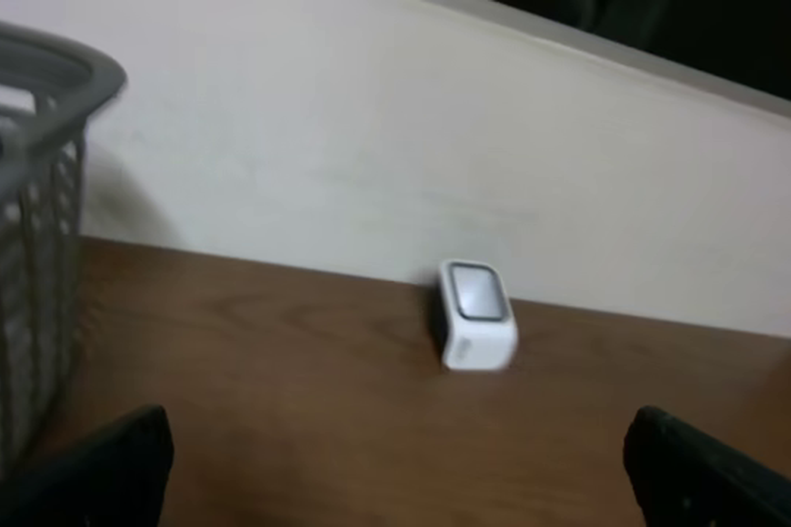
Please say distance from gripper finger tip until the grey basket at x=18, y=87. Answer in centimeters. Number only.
39
